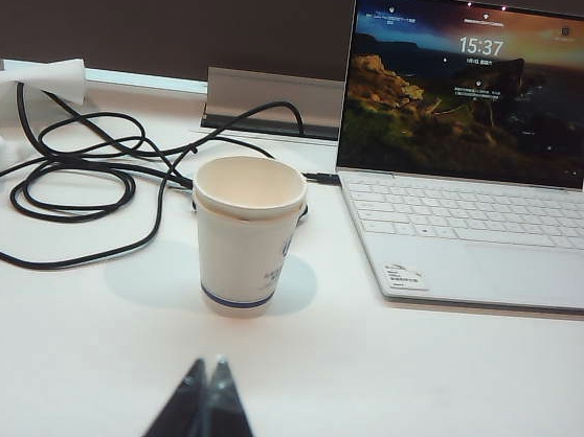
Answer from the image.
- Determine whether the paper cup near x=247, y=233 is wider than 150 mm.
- No.
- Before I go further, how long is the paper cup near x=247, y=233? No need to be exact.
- 110 mm.
